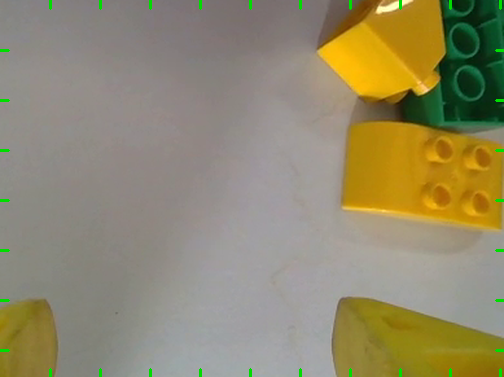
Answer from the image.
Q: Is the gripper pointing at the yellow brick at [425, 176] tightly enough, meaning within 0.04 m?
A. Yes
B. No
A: B. No
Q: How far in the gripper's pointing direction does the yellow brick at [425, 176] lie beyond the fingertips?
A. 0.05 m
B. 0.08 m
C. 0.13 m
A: B. 0.08 m
